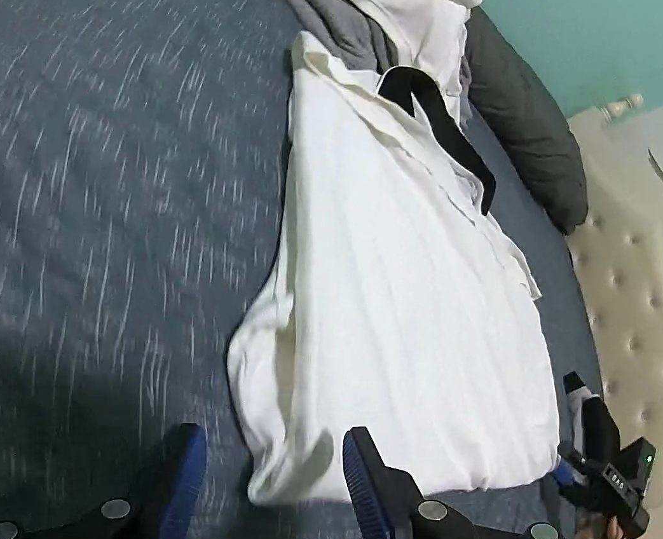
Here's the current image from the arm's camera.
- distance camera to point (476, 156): 40 cm
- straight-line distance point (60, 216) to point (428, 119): 32 cm
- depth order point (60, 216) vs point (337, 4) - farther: point (337, 4)
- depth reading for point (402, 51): 32 cm
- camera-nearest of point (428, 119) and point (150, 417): point (150, 417)
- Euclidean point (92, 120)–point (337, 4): 26 cm
